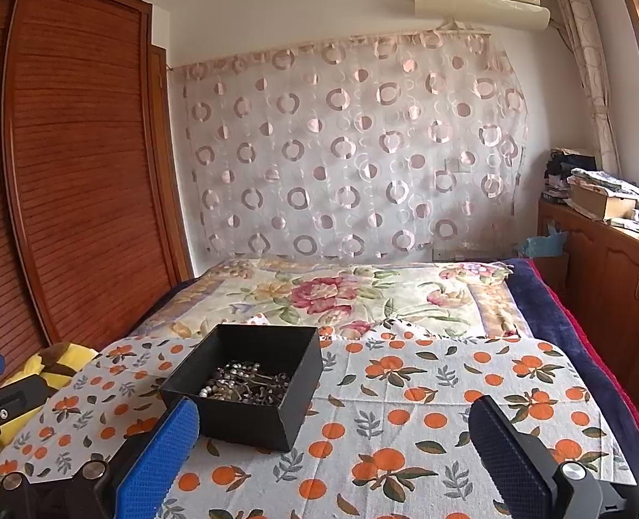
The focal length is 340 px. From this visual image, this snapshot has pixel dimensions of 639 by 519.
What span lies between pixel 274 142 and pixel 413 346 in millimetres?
1987

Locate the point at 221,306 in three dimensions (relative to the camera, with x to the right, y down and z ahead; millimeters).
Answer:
(-357, 166, 1178)

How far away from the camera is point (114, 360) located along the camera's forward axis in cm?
43.4

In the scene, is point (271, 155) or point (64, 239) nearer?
point (64, 239)

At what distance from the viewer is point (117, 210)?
1.087m

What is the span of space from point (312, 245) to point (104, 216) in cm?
145.5

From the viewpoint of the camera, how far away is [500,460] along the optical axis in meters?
0.071

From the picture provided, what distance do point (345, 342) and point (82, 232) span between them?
98.5 cm

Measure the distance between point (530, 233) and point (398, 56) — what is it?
1.449 metres

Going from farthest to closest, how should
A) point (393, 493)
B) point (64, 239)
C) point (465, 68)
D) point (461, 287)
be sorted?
point (465, 68), point (461, 287), point (64, 239), point (393, 493)

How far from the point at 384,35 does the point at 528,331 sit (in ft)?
6.285

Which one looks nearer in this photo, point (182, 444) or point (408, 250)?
point (182, 444)

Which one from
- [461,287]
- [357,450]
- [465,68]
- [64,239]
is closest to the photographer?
[357,450]

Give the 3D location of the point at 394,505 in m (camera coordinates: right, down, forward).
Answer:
(0.054, 0.177, 0.190)

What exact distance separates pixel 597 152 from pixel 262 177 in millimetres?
2173

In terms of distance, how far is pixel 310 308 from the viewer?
3.786 feet

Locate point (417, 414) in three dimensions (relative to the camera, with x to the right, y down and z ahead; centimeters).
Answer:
(9.2, 14.4, 28.0)

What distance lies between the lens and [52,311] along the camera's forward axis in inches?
29.89

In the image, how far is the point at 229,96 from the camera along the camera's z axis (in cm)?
206.1

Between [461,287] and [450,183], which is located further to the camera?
[450,183]

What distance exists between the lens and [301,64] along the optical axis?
1.927 meters

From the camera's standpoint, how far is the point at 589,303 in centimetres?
128.3

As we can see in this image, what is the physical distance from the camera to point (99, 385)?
0.371m
